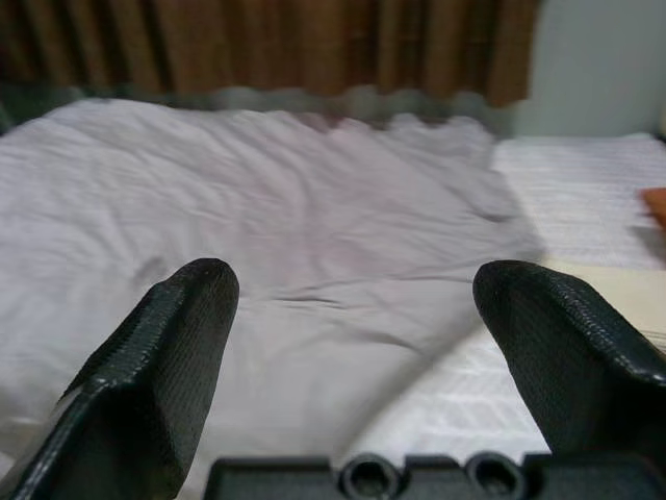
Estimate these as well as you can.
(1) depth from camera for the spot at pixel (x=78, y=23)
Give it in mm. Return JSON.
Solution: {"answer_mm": 1115}
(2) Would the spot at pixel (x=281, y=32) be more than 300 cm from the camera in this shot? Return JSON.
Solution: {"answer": false}
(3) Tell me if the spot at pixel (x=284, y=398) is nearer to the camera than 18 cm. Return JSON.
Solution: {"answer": false}
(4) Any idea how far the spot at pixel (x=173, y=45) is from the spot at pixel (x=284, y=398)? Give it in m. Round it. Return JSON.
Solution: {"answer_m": 1.02}
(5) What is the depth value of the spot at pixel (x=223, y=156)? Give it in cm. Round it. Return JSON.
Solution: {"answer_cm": 97}
